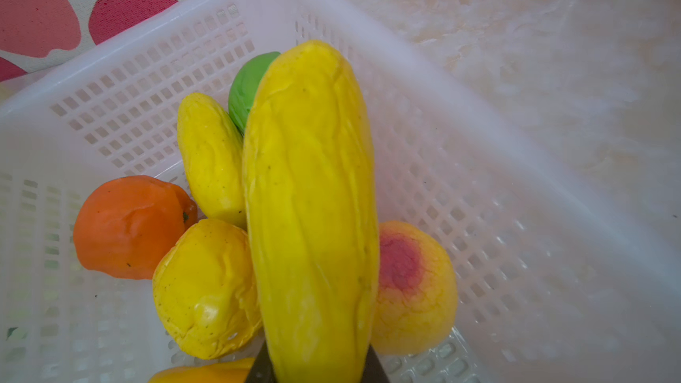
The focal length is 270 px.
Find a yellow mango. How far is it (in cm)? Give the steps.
Location: (308, 143)
Endpoints: (250, 242), (378, 233)
Size in the image = √((378 - 250)² + (242 - 233)²) = 128 px
True size ≈ 3.3 cm
Distance from the camera = focal length · true size / size in the image = 270 · 3.3 / 128 = 7.0 cm
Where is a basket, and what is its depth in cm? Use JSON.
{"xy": [563, 351], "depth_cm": 11.0}
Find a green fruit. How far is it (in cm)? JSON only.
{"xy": [247, 79], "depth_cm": 20.8}
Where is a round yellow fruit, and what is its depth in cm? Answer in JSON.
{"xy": [203, 280], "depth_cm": 13.9}
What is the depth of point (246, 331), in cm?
15.1
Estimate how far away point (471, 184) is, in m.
0.12
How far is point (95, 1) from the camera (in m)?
0.41
